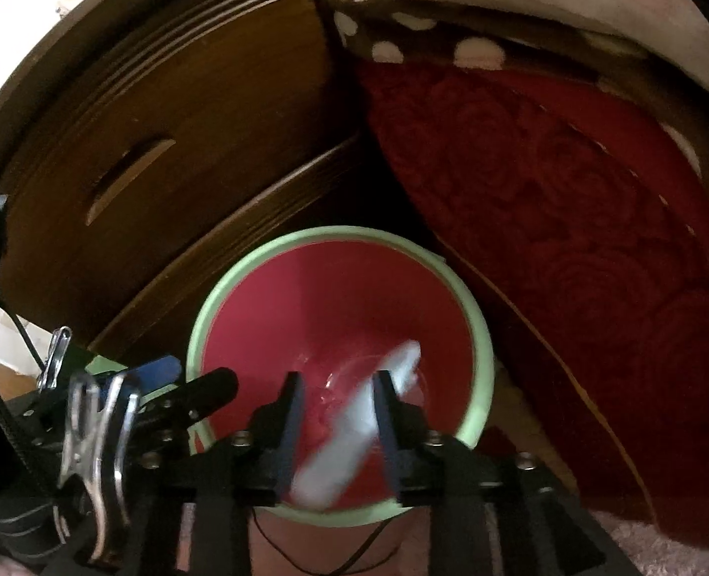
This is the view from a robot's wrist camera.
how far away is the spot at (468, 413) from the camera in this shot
16.6 cm.
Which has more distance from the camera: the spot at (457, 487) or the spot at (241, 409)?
The spot at (241, 409).
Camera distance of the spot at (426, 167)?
23.4 cm.
